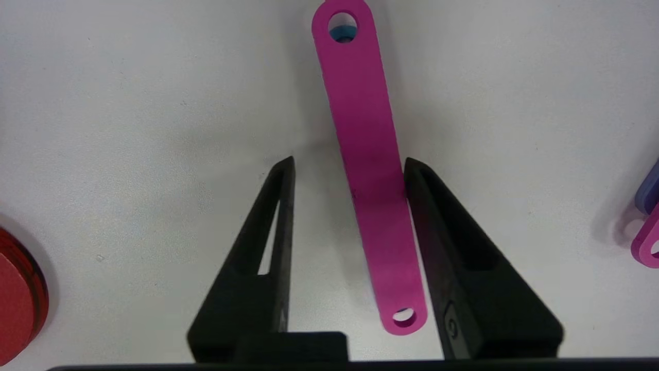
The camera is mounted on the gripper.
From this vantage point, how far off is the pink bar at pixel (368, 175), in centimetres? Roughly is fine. Approximately 11 centimetres
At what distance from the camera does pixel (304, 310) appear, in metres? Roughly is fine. Approximately 0.15 metres
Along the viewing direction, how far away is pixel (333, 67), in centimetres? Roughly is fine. Approximately 11 centimetres
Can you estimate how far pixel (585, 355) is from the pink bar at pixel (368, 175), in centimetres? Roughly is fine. Approximately 15 centimetres
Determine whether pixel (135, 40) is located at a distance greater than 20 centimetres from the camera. No
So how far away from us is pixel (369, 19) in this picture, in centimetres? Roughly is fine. Approximately 10 centimetres
